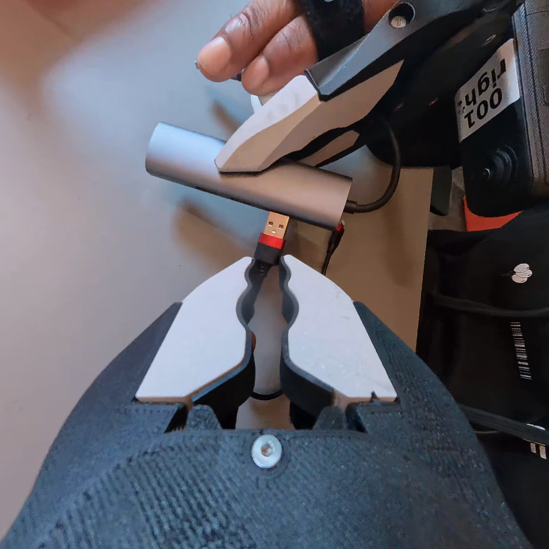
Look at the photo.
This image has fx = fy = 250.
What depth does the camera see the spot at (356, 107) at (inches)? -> 4.9 inches
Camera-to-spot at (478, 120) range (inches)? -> 5.8 inches
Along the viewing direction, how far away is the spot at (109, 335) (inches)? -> 5.6 inches
